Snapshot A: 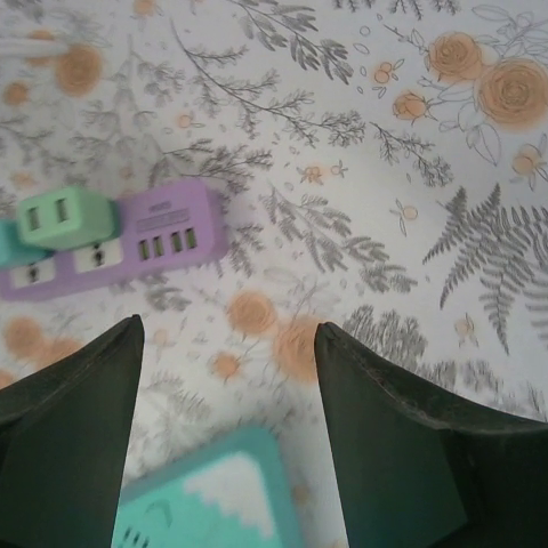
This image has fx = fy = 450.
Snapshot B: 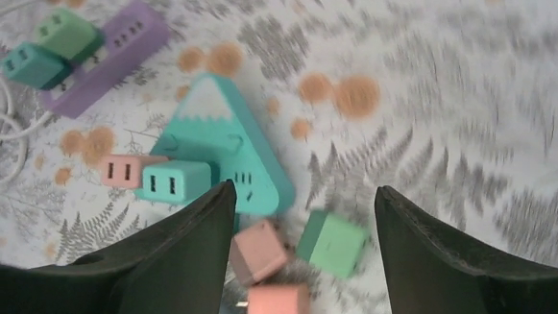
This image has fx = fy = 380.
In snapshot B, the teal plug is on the left.
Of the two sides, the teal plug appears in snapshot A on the left.
